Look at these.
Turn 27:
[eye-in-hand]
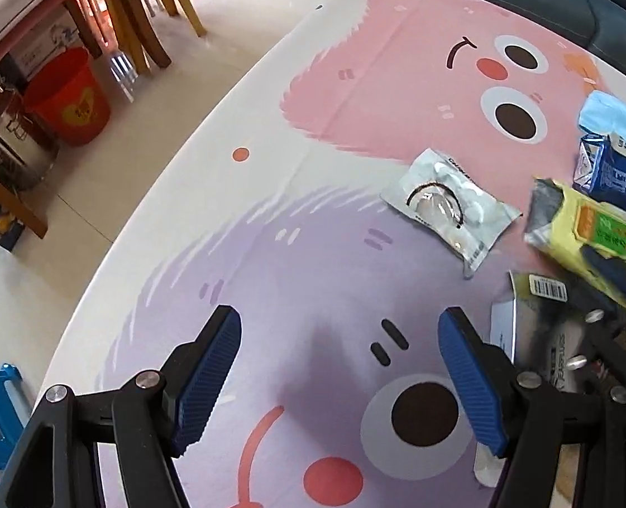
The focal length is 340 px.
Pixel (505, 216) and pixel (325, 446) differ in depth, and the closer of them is pixel (325, 446).
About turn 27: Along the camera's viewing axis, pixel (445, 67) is 25.9cm out.
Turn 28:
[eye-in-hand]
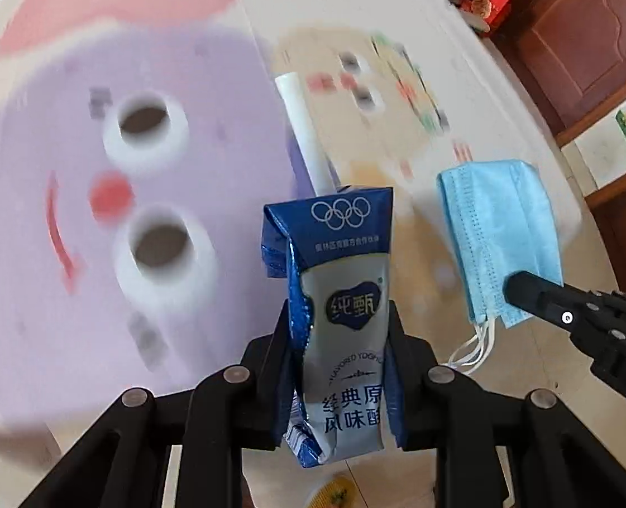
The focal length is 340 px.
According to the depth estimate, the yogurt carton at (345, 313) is 10.0cm from the camera.
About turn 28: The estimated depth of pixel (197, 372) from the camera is 18.9cm.
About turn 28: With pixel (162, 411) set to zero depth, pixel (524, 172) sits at 8.8cm.
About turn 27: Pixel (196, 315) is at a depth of 19.4cm.
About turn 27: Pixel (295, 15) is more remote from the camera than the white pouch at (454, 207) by 108.0cm.
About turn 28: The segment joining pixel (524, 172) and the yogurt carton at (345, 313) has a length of 13.9cm.
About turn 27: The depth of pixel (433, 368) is 17.9cm.
